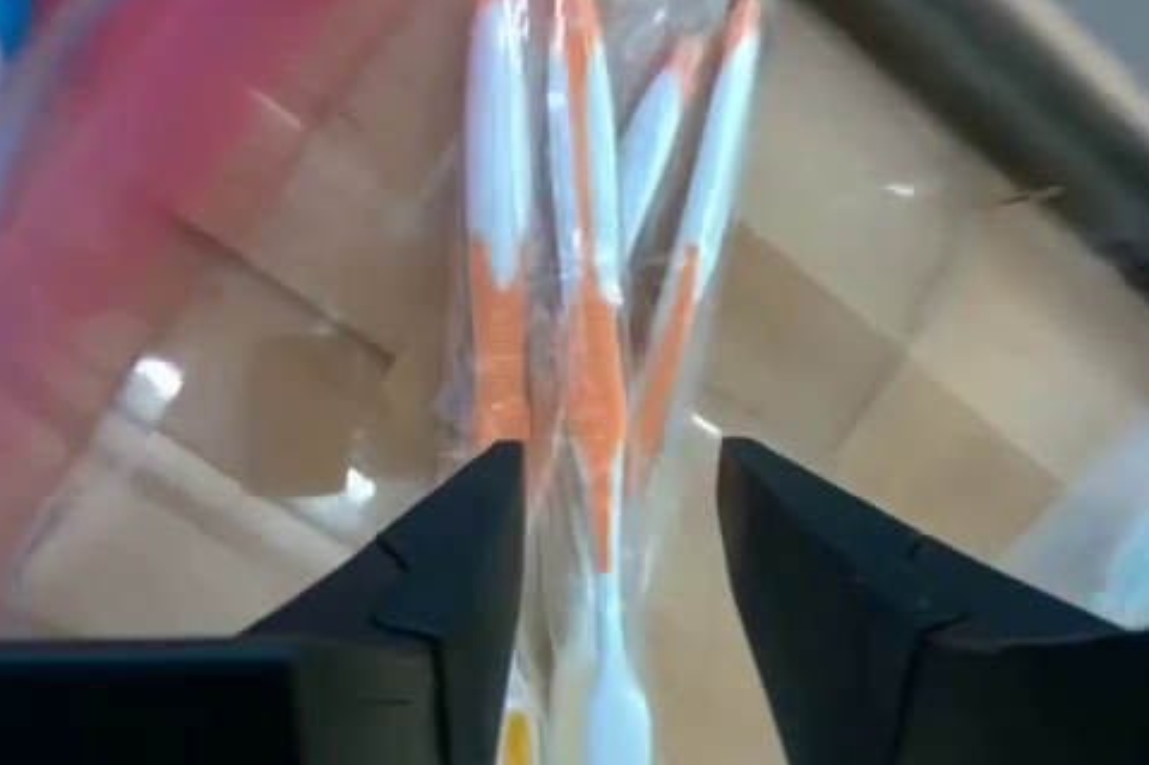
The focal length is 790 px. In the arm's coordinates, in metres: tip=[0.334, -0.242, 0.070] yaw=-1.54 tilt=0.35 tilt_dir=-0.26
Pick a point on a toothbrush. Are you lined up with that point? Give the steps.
Toothbrush: pixel (581, 121)
Going straight down, the gripper lands at: (593, 433)
Gap right in the image ≈ -0.002 m
Gap up in the image ≈ 0.064 m
Image right, in the arm's axes = (cos(yaw), sin(yaw)) = (cos(-1.54), sin(-1.54)) = (0.031, -1.000)
Image up, in the arm's axes = (-sin(yaw), cos(yaw)) = (1.000, 0.031)
Move = gap right · image right + gap up · image up = -0.002 · (0.031, -1.000) + 0.064 · (1.000, 0.031) = (0.064, 0.004) m
Target = tip + move = (0.334, -0.242) + (0.064, 0.004) = (0.398, -0.238) m
Distance to move = √(0.064² + 0.004²) = 0.064 m
Lined up (within 0.02 m)? 0.064 ≥ 0.02, so no
